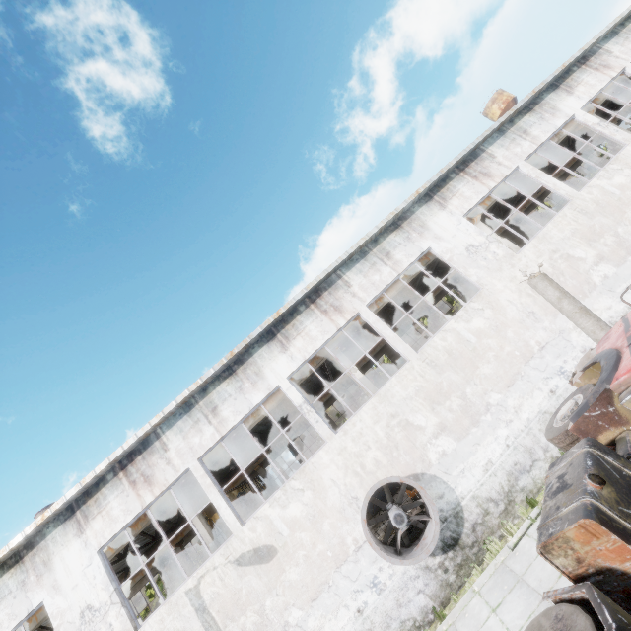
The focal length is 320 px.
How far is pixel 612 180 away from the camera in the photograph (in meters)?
13.1

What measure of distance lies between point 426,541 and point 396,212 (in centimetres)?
1154

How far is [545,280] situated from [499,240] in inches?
410

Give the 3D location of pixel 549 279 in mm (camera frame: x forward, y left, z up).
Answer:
(6887, -5111, 786)

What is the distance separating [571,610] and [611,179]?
54.5 feet

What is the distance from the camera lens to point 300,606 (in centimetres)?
921

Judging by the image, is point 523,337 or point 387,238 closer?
point 523,337

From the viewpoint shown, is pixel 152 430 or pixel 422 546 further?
pixel 152 430

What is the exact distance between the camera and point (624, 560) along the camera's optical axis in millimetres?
2898

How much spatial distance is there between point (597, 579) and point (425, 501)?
7.35 metres

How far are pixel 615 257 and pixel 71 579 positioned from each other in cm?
2193

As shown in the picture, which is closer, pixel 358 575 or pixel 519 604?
pixel 519 604

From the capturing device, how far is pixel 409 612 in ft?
29.2

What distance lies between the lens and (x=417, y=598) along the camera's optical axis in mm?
9000

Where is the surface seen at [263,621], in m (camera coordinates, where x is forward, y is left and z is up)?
(9.17, 1.50, -8.90)

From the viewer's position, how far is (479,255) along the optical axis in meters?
12.5

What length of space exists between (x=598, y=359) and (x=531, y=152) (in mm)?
12529

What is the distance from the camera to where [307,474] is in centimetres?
1041

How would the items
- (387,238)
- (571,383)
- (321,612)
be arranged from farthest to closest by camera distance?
(387,238)
(321,612)
(571,383)

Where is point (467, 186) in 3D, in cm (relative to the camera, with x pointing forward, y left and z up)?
(1371, -662, 559)

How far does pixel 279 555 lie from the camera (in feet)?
31.8

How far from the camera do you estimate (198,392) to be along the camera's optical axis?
11.7m

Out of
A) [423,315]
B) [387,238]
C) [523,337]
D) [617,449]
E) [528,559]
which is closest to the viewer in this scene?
[617,449]
